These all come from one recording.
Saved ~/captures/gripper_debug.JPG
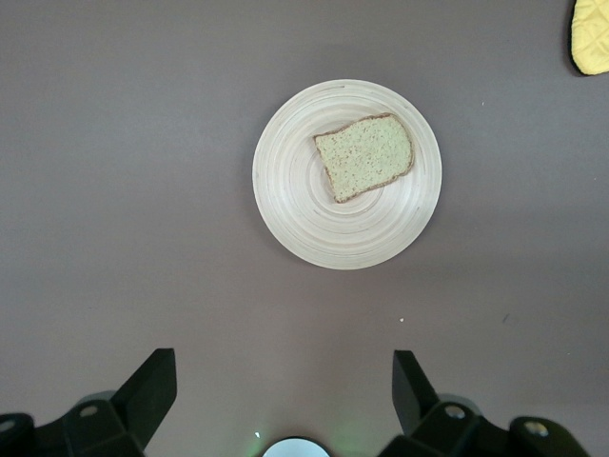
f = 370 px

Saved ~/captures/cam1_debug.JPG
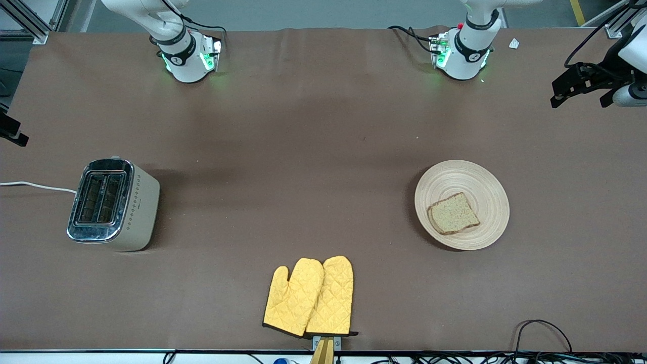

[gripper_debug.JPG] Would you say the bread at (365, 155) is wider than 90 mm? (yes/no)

yes

